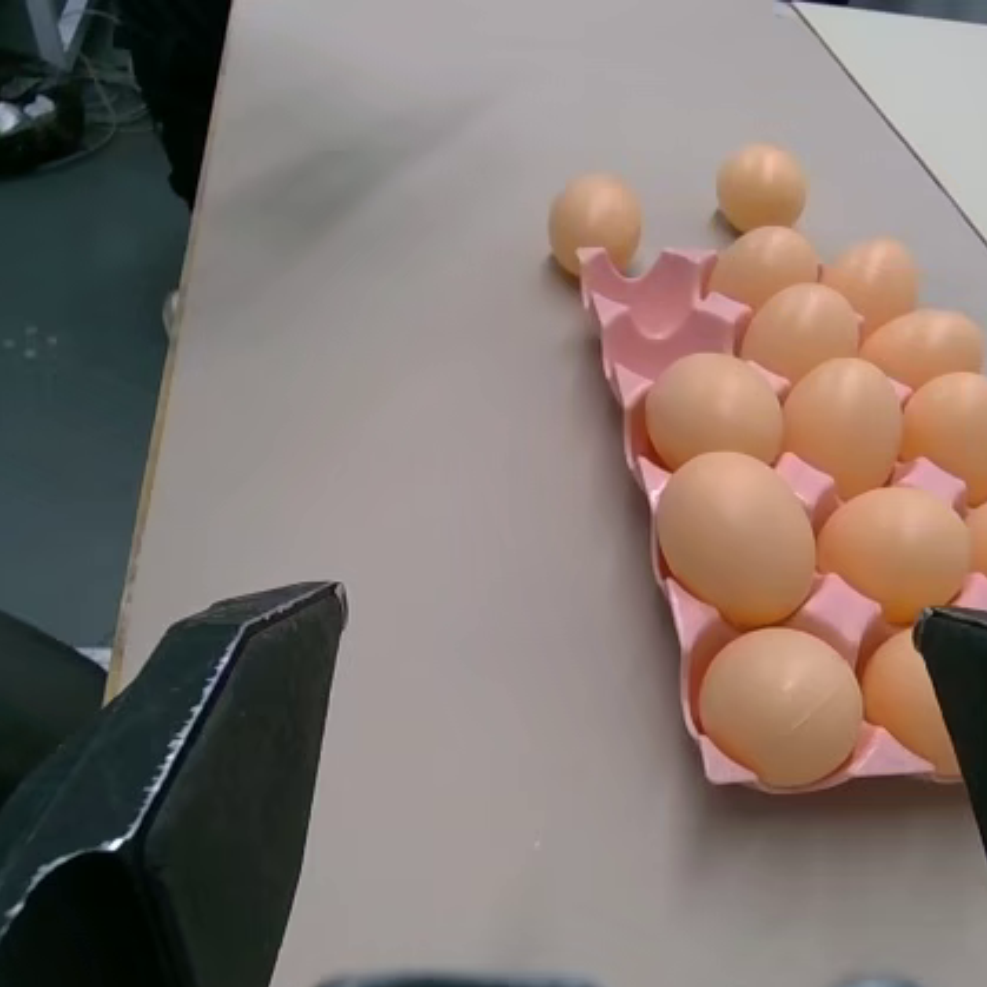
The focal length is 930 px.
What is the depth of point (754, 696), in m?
0.22
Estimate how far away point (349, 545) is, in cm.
27.9
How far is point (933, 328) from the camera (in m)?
0.33
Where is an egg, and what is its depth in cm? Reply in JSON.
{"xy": [780, 696], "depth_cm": 21.8}
